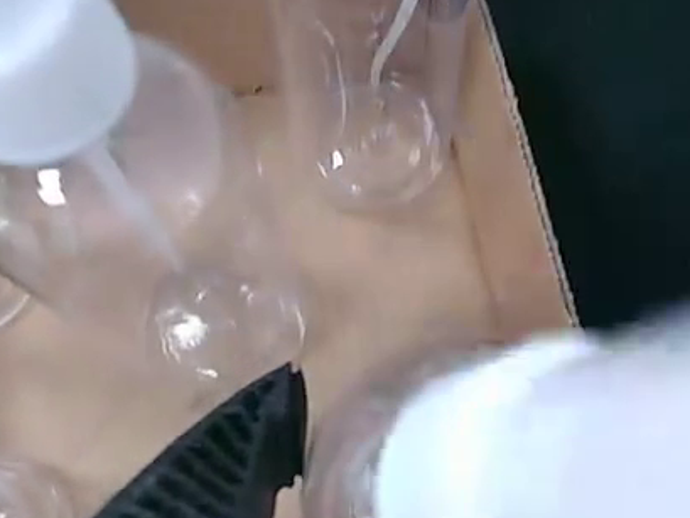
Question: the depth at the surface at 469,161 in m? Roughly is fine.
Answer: roughly 0.18 m

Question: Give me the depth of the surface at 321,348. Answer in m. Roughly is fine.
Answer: roughly 0.18 m

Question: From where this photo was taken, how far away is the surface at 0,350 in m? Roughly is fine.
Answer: roughly 0.19 m

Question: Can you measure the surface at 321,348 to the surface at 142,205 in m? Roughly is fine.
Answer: roughly 0.09 m

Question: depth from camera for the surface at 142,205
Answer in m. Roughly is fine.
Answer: roughly 0.10 m

